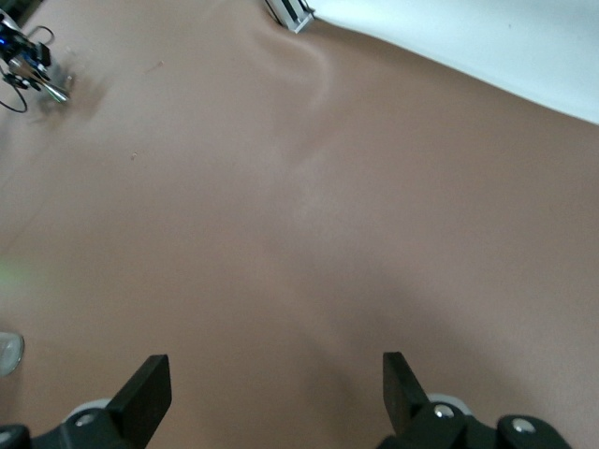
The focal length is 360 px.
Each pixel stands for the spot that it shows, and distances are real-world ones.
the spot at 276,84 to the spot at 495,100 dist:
32 centimetres
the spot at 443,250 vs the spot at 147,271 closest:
The spot at 443,250
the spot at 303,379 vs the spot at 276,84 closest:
The spot at 303,379
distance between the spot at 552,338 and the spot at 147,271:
52 centimetres
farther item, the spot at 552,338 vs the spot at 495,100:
The spot at 495,100
